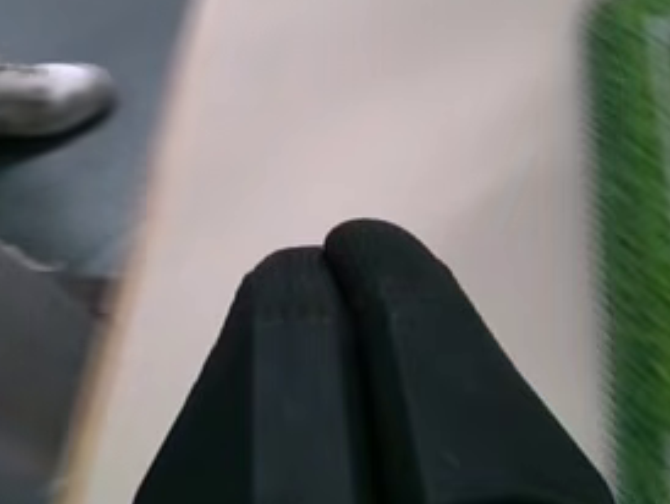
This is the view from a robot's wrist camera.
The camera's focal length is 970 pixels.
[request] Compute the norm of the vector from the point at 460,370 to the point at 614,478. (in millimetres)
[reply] ~78 millimetres.
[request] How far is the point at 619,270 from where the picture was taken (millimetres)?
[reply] ~157 millimetres.
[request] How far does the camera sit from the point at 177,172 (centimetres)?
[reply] ~16.8 centimetres.
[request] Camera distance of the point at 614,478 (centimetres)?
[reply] ~13.9 centimetres.
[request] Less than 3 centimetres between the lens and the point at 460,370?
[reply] No.
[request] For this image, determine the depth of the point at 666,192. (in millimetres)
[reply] ~164 millimetres.
